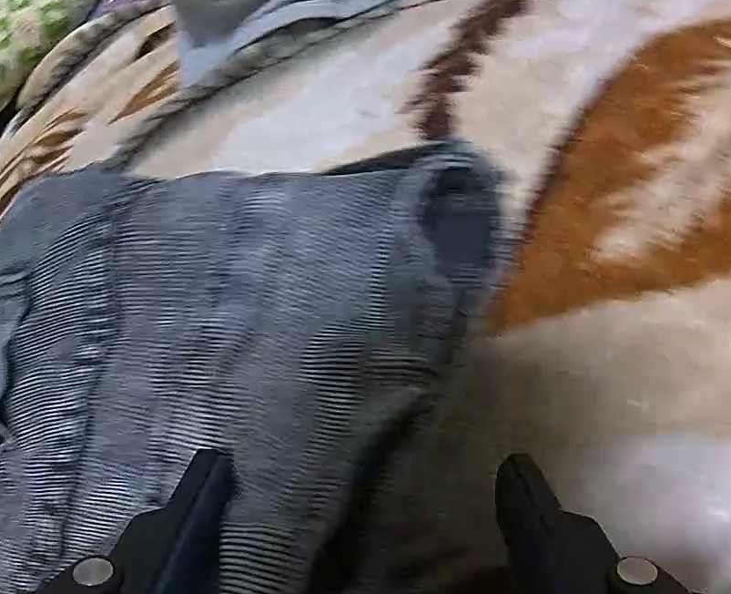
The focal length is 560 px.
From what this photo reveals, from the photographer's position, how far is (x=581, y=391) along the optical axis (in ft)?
0.442

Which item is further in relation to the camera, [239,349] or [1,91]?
[1,91]

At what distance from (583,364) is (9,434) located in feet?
0.557

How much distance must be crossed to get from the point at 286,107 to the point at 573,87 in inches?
5.79

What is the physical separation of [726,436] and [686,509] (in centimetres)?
2.0

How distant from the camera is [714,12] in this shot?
0.582 feet

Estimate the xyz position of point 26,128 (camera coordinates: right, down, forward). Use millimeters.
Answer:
(-349, -178, 489)

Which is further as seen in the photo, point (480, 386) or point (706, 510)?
point (480, 386)

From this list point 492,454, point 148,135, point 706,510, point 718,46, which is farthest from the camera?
point 148,135

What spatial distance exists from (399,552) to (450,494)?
0.065ft

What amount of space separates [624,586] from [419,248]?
0.080m

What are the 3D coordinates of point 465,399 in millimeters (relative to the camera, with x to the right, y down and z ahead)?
(27, 28, 149)

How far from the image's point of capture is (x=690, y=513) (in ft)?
0.343

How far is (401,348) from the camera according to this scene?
0.383 feet

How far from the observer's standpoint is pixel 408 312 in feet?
0.389

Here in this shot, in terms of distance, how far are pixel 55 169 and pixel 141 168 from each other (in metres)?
0.150

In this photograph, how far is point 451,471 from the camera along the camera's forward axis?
0.457 feet

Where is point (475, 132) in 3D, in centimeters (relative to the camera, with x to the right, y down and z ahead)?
(4.1, -6.2, 20.3)

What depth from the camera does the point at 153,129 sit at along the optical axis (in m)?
0.342

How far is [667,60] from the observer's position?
0.175m

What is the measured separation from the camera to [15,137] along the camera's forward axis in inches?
19.44

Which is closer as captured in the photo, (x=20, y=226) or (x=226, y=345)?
(x=226, y=345)

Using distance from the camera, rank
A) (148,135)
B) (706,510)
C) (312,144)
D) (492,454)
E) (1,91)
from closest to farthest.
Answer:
(706,510) → (492,454) → (312,144) → (148,135) → (1,91)
